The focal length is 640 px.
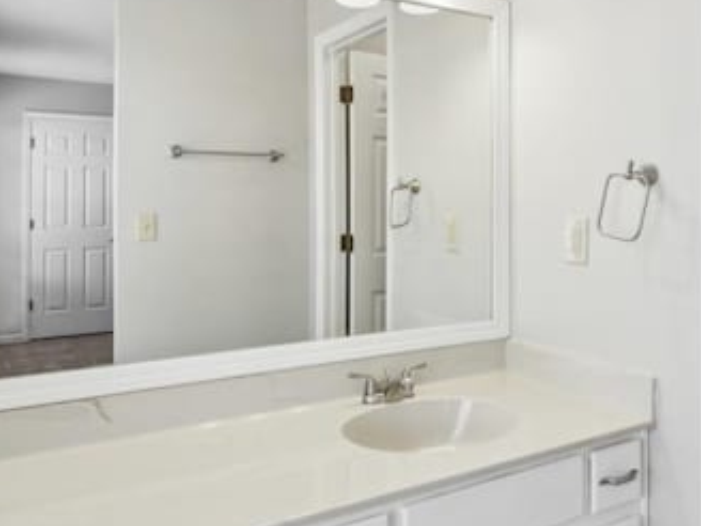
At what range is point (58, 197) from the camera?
57.1 inches

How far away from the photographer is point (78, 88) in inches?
57.6

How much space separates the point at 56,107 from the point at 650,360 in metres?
1.47

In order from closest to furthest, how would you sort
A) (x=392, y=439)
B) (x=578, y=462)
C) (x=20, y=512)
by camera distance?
(x=20, y=512) → (x=578, y=462) → (x=392, y=439)

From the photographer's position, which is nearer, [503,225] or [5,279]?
[5,279]

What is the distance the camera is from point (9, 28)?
1.45 metres

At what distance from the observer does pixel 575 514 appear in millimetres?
1410

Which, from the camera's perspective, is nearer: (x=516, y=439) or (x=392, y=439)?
(x=516, y=439)

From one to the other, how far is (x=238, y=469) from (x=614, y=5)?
1394 mm

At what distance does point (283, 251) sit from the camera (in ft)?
5.59

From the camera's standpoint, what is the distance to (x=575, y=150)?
5.51 feet

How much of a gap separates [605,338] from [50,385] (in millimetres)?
1289

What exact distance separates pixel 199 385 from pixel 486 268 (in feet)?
2.93

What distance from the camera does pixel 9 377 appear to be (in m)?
1.39

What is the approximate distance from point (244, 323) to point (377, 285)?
1.29 feet

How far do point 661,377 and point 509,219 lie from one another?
659mm

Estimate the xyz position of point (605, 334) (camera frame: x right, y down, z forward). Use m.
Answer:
(0.67, 0.18, 1.62)

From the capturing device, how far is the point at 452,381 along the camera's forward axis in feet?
6.13

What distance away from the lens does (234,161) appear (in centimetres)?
163

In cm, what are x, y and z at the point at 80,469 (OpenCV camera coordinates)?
(-52, 40, 135)

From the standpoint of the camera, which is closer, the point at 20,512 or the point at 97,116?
the point at 20,512

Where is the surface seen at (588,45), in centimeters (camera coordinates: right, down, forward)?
(63, -58, 161)

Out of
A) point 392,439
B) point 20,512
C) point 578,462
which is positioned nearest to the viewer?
point 20,512
